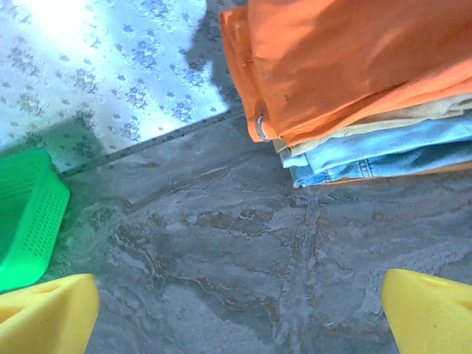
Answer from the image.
With 53 cm more along my pointing direction, would I still be short of the tan garment located at (413, 116)? Answer yes or no.
Answer:
no
Give me the side offset to the tan garment located at (413, 116), measured from the fingertips. (in cm)
Answer:
18.4 cm to the right
How far up or down in the gripper frame must the TCP shift to be aligned with the tan garment located at (413, 116)? (in cm)
Answer:
0.3 cm up
